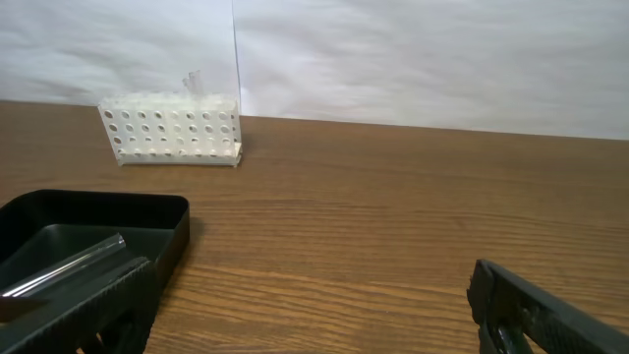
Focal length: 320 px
Swiping the tube toward the gripper: left or right, from the camera's view? Answer: right
From the camera's perspective, should a hand pushing the tube sideways toward the gripper start on its right or left side? Answer: left
